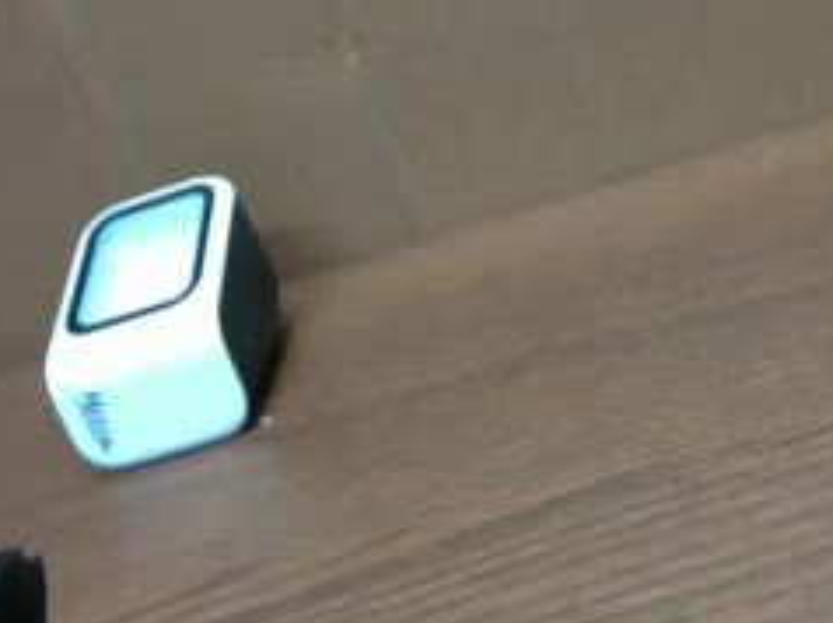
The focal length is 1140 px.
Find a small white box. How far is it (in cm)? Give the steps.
Location: (169, 323)
Endpoints: (45, 359), (276, 287)
Span in pixels = √((276 − 45)² + (359 − 287)²) = 242 px
Physical span ≈ 11.2 cm
Depth = focal length × physical span / span in pixels = 1140 × 11.2 / 242 = 52.8 cm
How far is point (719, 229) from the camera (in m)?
0.55
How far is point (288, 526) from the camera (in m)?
0.45
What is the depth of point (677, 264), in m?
0.53
